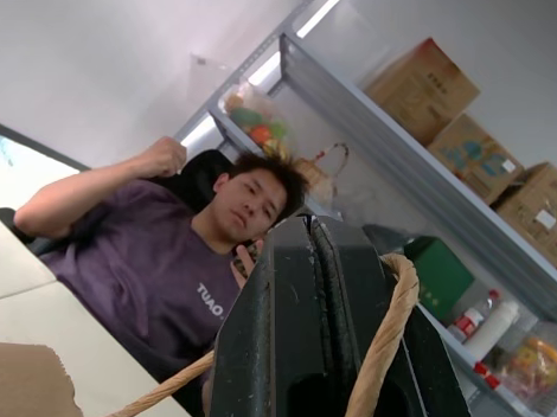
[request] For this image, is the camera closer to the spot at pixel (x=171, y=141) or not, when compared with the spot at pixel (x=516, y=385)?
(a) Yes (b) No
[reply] a
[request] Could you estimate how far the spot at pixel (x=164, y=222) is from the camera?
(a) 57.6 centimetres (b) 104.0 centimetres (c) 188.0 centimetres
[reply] b
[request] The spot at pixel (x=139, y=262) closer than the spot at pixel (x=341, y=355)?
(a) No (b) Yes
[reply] a
